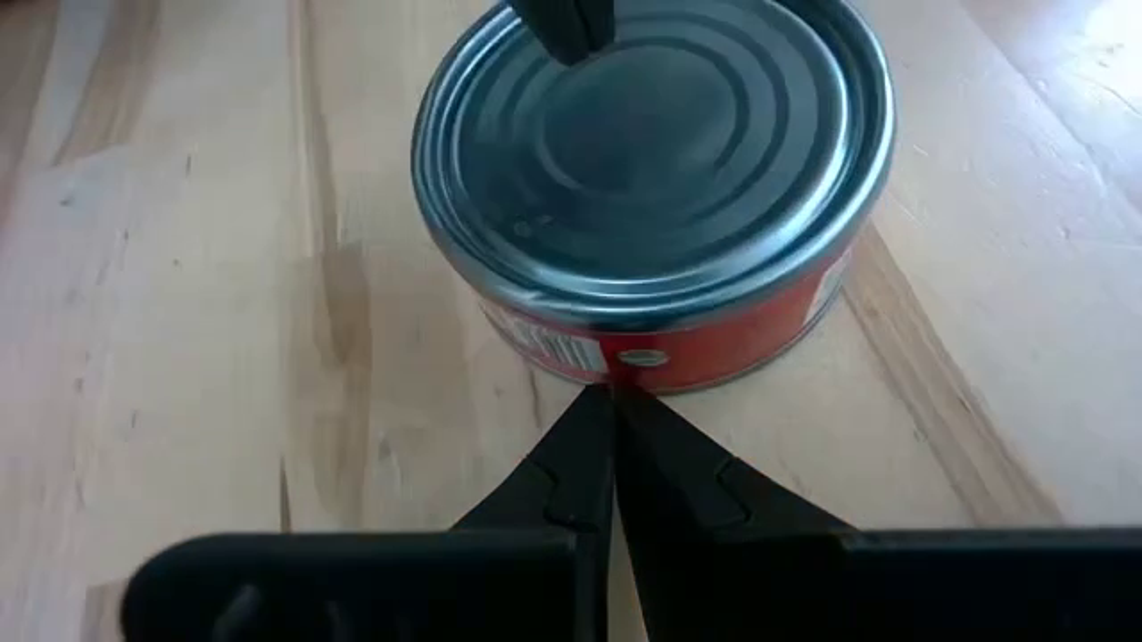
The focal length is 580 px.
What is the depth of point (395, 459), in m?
0.107
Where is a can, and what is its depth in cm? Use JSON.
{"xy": [648, 181], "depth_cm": 8.7}
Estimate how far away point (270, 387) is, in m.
0.117
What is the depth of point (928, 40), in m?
0.124
